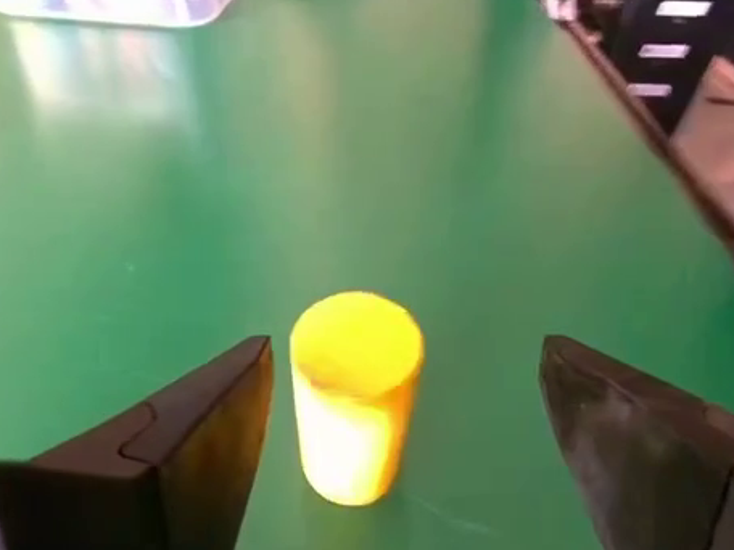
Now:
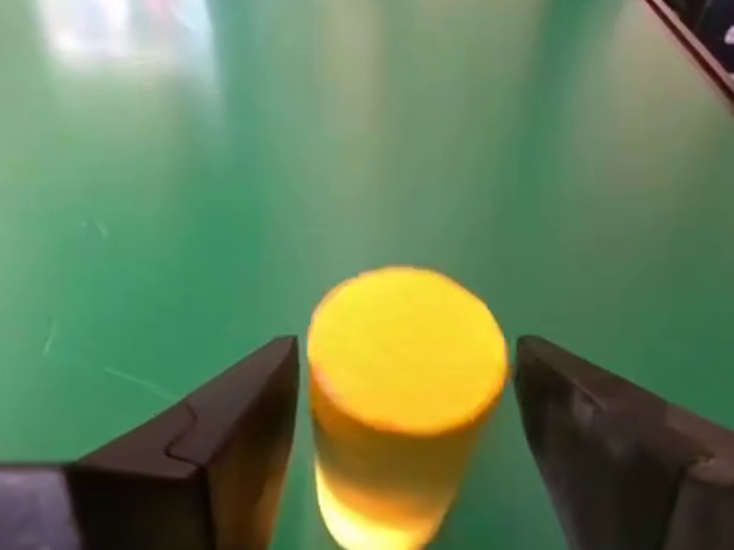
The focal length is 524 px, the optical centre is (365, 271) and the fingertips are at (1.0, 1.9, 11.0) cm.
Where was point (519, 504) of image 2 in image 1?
[457, 443]
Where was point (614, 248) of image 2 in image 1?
[543, 252]
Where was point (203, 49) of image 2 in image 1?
[181, 92]
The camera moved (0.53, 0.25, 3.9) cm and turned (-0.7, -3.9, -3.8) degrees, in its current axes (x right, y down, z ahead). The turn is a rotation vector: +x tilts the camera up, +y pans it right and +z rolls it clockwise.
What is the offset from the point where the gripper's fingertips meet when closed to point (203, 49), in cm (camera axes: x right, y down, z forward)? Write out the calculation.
Match in image 1: (181, 92)
Lens distortion: small
Without the rotation = (181, 92) rotated by (0.7, 3.9, 3.8) degrees = (232, 78)
Parallax in x = 232 - 203 = 29 px
Pixels from centre = 232 - 365 = -133 px
Depth = (focal length · move right - pixels from centre · move ahead) / parallax = (524 · 0.53 - (-133) · 3.9) / 29 = (277.72 - (-518.7)) / 29 = 796.42 / 29 = 27.5 cm
Right of the camera ≈ -8.6 cm
Down from the camera ≈ -11.8 cm
Offset = (right, down, depth) - fingertips = (-8.6, -11.8, 27.5) - (1.0, 1.9, 11.0) = (-9.6, -13.7, 16.5) cm
Between the fingers? no
